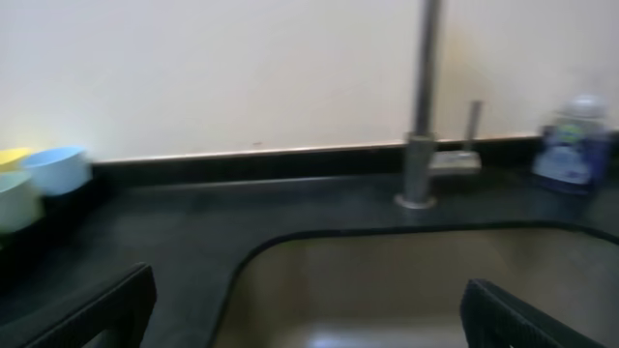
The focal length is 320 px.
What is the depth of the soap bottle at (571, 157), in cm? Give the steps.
Actual span: about 12.2 cm
Edge pixels: (562, 192), (588, 95)
Apparent span = sqrt((588 - 562)^2 + (192 - 95)^2) = 100 px
Distance = focal length * actual span / apparent span = 320 * 12.2 / 100 = 39.0 cm
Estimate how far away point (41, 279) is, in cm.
34.2
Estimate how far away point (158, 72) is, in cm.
45.5
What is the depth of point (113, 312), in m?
0.077
